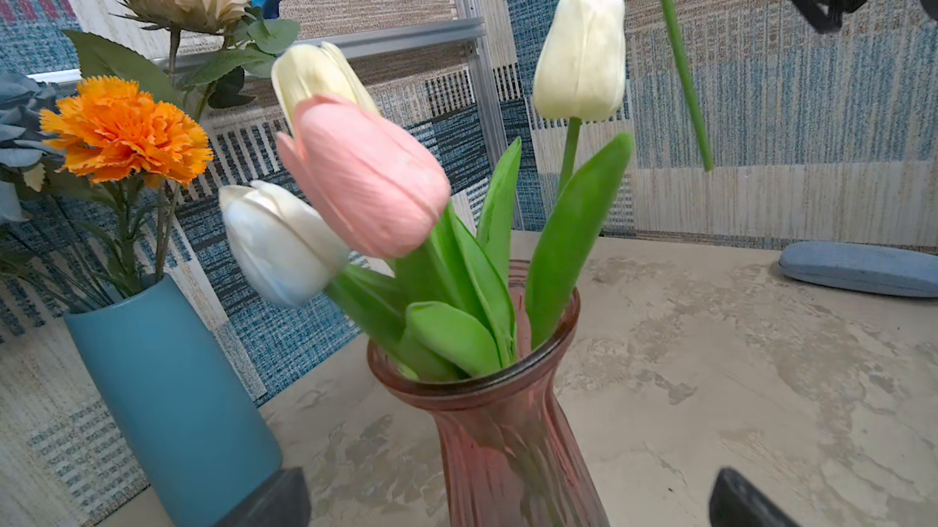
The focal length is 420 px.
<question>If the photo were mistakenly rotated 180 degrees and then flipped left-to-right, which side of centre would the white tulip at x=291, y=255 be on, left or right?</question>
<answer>left</answer>
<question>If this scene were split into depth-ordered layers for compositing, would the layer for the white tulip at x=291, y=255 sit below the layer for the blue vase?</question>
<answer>no</answer>
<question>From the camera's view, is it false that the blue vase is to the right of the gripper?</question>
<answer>yes</answer>
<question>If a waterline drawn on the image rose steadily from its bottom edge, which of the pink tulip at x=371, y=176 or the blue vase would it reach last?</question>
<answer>the pink tulip</answer>
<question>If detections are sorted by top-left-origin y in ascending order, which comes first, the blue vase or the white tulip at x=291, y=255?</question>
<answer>the white tulip</answer>
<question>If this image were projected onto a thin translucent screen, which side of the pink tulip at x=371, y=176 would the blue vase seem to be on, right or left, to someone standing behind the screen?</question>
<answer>right</answer>
